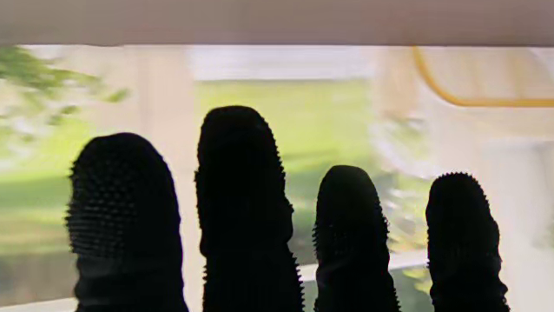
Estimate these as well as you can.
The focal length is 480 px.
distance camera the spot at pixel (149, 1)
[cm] 37.0 centimeters
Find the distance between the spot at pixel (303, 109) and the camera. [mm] 445 millimeters
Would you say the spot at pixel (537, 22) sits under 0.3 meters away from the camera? No
